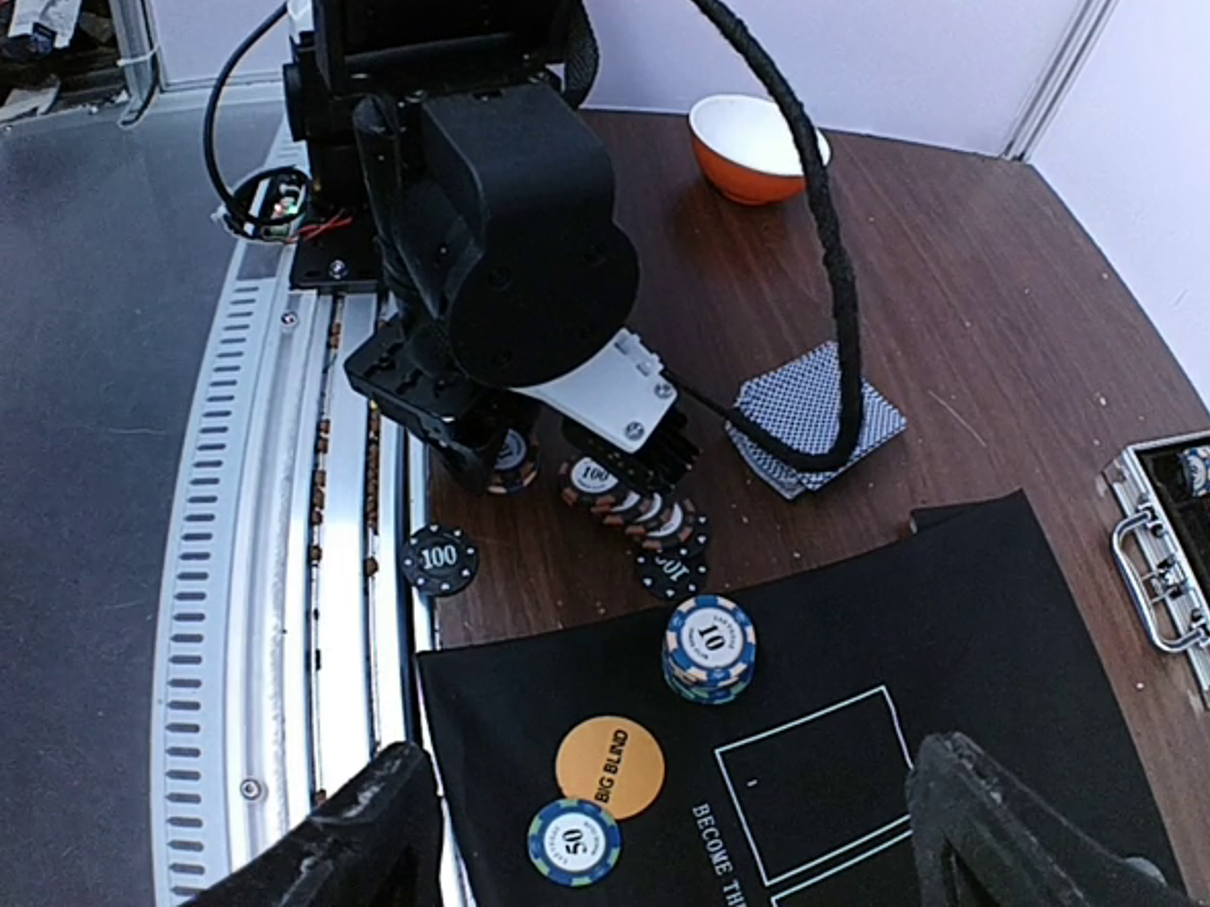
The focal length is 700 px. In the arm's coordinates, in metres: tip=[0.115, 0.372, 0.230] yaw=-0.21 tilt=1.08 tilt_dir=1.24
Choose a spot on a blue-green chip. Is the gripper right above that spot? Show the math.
Blue-green chip: at (571, 834)
Going straight down, the gripper lands at: (571, 839)
Gap right in the image: about 0.001 m
Gap up in the image: about 0.002 m
Image right, in the arm's axes = (cos(yaw), sin(yaw)) = (cos(-0.21), sin(-0.21)) = (0.978, -0.208)
Image up, in the arm's axes = (-sin(yaw), cos(yaw)) = (0.208, 0.978)
Move = gap right * image right + gap up * image up = 0.001 * (0.978, -0.208) + 0.002 * (0.208, 0.978) = (0.001, 0.002) m
Goal = tip + move = (0.115, 0.372) + (0.001, 0.002) = (0.116, 0.374) m
Distance to move = sqrt(0.001^2 + 0.002^2) = 0.002 m
Lined up (within 0.02 m)? 0.002 < 0.02, so yes
